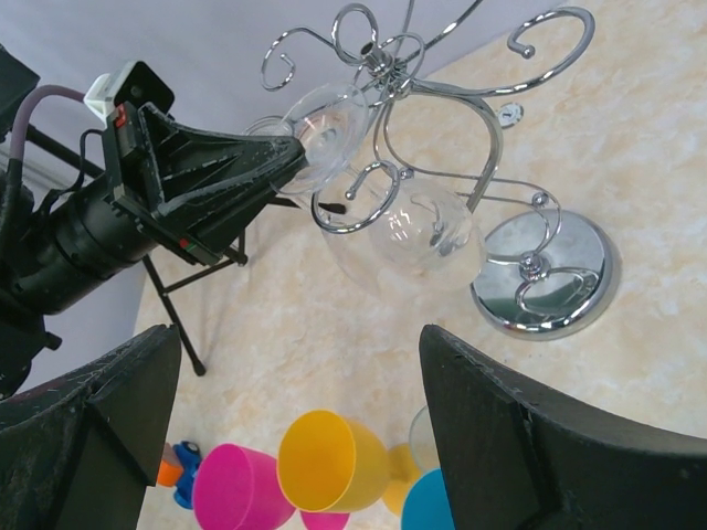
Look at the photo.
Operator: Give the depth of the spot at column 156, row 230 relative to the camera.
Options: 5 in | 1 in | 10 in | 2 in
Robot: 10 in
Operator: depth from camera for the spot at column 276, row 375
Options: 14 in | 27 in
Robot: 27 in
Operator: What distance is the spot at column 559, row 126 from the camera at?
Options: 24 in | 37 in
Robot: 24 in
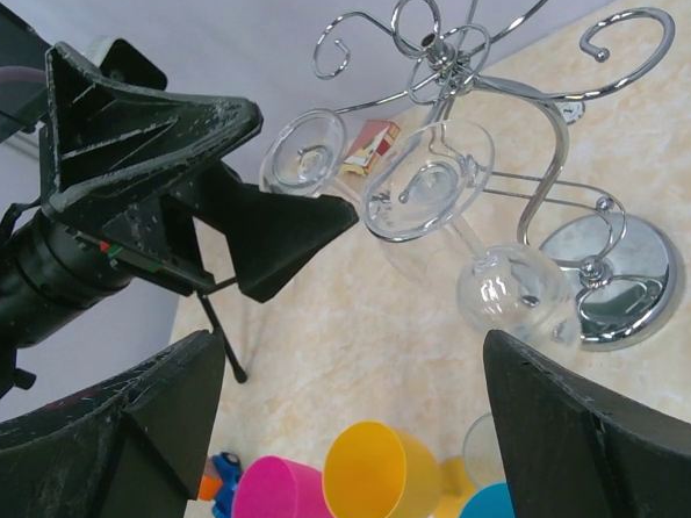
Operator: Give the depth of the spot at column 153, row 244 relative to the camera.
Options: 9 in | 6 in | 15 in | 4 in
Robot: 9 in
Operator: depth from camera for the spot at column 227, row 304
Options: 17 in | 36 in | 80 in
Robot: 36 in
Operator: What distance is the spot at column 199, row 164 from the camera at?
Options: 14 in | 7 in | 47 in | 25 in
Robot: 7 in
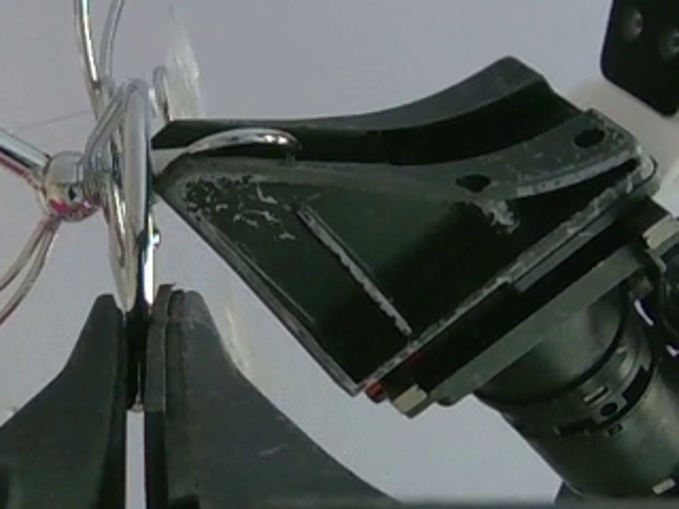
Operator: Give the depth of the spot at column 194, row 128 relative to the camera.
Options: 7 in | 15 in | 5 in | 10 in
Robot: 10 in
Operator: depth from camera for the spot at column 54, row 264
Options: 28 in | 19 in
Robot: 28 in
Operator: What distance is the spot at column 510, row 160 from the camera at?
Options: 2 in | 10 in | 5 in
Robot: 10 in
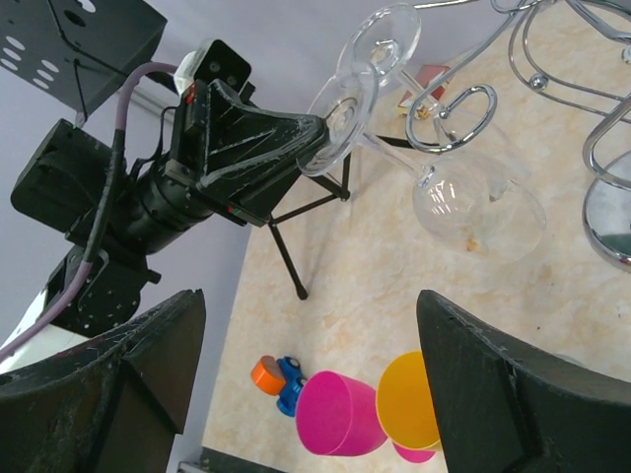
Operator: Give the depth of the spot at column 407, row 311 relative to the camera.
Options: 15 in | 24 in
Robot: 24 in
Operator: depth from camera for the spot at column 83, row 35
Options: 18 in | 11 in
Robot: 18 in
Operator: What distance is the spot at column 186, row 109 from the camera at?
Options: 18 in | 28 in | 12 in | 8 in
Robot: 12 in
